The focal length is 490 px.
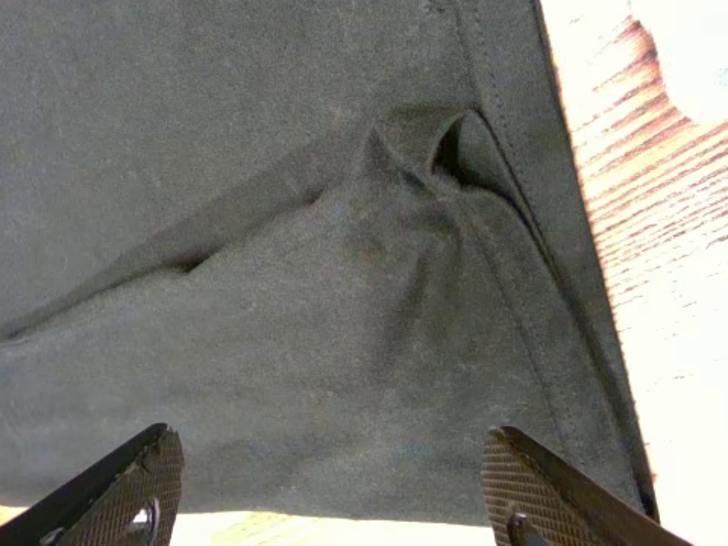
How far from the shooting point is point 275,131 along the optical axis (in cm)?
15.8

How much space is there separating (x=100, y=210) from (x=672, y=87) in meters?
0.201

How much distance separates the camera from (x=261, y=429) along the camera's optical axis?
225 millimetres

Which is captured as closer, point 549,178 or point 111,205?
point 549,178

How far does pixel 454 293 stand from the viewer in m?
0.161

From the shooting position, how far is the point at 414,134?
0.472 ft

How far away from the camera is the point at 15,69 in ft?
0.603

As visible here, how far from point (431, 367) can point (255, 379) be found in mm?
80

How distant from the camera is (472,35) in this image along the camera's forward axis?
0.420 feet

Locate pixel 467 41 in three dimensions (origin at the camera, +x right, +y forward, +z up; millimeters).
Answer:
(27, 129, 60)

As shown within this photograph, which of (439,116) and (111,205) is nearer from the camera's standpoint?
(439,116)

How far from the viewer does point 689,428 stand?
6.13 inches

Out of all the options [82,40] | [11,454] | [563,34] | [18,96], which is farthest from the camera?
[11,454]

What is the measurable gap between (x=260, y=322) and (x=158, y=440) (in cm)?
11.5

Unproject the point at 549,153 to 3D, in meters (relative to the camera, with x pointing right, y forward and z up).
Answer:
(0.049, 0.134, 0.032)

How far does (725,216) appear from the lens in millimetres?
128

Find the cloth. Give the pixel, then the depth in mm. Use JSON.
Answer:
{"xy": [228, 228], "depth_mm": 182}

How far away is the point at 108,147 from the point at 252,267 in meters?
0.074
